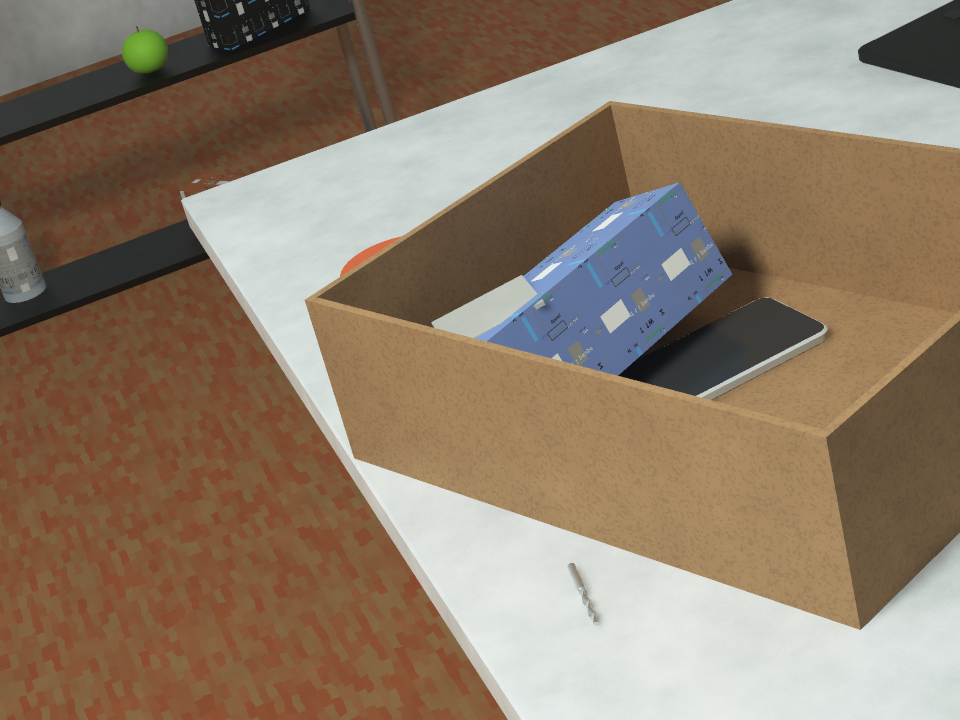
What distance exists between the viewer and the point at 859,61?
5.571 feet

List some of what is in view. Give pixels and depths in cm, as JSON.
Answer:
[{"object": "phone", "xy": [730, 350], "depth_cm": 130.7}]

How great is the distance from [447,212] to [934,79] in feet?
1.640

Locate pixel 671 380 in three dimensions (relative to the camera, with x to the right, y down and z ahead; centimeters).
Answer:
(12.3, 1.3, 129.2)

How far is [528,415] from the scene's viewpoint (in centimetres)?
115.9

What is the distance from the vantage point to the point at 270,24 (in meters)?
3.207

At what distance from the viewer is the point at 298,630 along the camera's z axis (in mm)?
2294

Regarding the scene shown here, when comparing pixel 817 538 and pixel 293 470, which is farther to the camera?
pixel 293 470

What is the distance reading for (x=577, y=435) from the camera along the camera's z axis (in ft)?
3.726

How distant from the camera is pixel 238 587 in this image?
2401 mm

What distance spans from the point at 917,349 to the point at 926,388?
0.071 feet

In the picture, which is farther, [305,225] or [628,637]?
[305,225]

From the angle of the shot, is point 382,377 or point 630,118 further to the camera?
point 630,118

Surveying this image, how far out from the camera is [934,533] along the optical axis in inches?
42.58

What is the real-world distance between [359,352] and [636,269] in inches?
7.35

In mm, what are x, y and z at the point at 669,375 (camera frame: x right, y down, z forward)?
(122, 10, 1298)

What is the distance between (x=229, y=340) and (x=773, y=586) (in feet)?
6.502

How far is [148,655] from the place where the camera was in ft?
7.616
